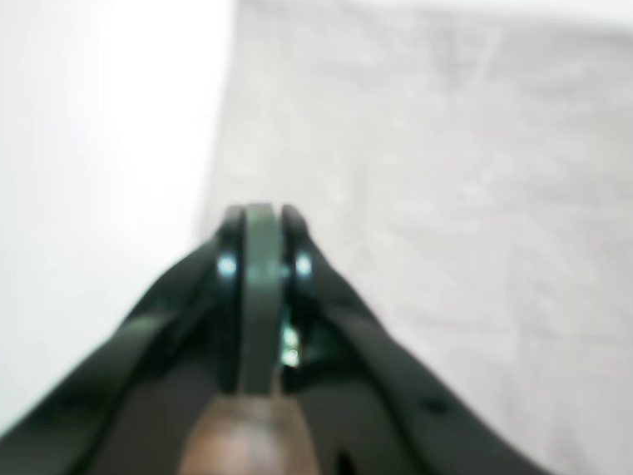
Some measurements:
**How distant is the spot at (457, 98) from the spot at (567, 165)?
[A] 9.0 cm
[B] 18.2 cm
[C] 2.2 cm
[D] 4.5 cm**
D

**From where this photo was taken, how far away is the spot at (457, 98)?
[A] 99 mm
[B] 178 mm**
B

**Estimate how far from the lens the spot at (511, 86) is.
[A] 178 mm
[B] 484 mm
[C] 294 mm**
A

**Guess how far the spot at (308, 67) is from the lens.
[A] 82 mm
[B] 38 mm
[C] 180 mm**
C

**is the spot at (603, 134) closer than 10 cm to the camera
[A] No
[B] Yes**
A

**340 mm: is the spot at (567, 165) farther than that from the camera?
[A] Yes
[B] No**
B

